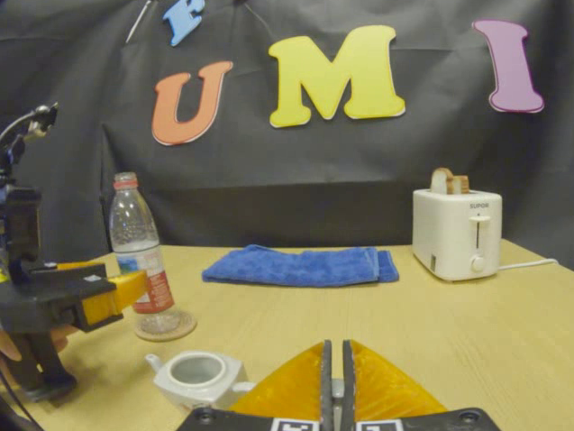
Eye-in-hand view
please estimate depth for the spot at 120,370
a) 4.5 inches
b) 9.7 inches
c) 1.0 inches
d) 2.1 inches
b
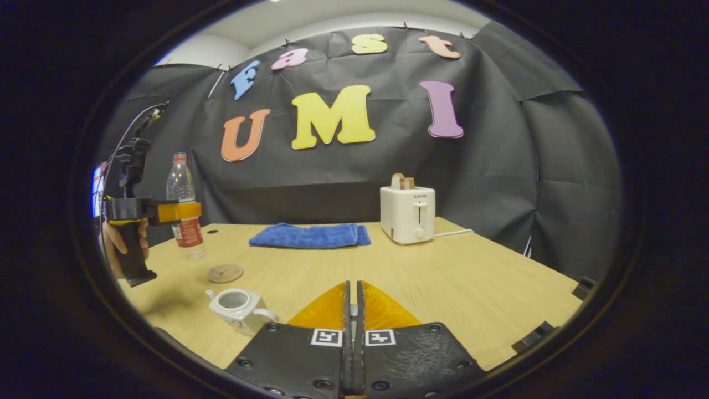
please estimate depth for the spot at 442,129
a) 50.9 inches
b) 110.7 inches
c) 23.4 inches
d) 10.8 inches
c
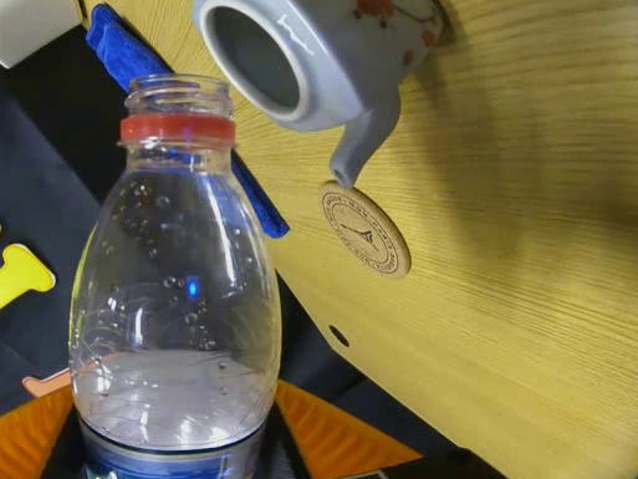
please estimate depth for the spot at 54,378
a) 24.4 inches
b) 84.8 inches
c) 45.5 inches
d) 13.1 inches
a
